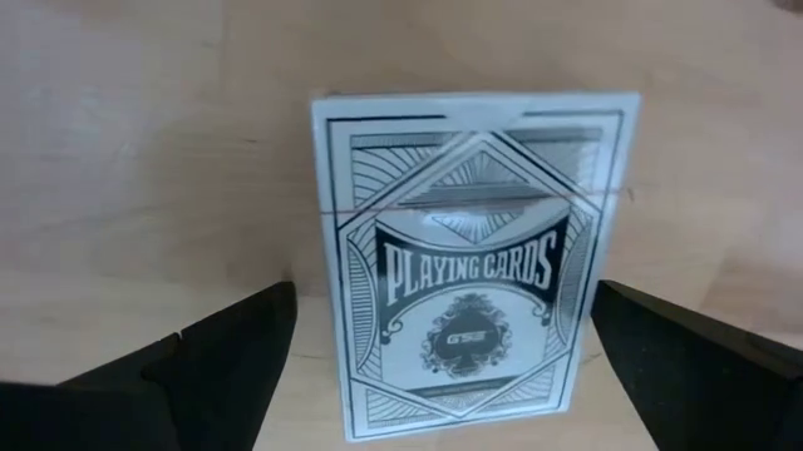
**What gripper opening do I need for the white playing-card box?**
2.6 inches

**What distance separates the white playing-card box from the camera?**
3.7 inches

